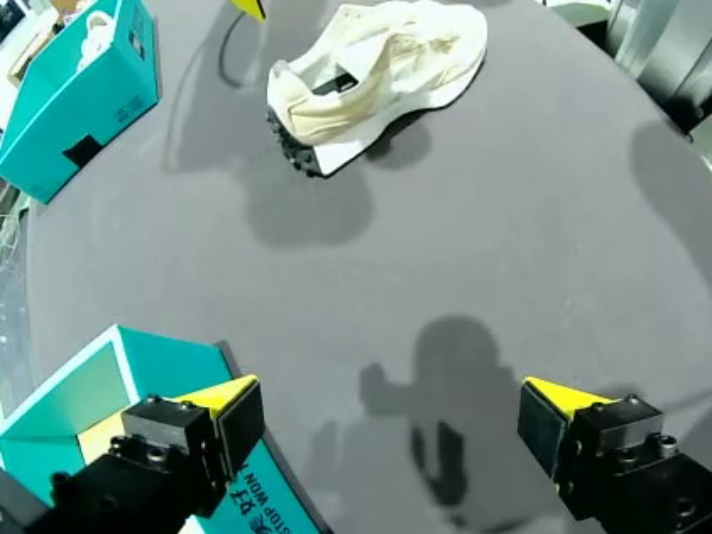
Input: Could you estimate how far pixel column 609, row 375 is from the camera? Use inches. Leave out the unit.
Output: 10.1
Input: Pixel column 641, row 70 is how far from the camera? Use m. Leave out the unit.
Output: 0.503
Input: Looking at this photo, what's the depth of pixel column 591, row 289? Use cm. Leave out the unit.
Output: 28.3
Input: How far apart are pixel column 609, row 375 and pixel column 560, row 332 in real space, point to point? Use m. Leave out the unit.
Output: 0.068
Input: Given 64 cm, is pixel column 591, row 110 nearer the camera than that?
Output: yes
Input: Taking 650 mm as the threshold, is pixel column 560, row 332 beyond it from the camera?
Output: no
